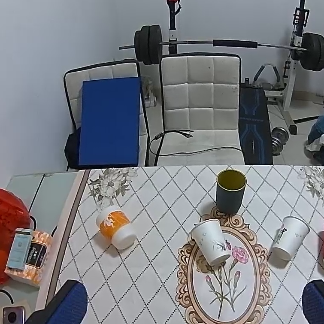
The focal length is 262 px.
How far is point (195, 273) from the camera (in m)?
0.596
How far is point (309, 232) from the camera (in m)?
0.606
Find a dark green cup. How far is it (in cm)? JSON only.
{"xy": [230, 190], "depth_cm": 62.0}
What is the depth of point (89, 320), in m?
0.519
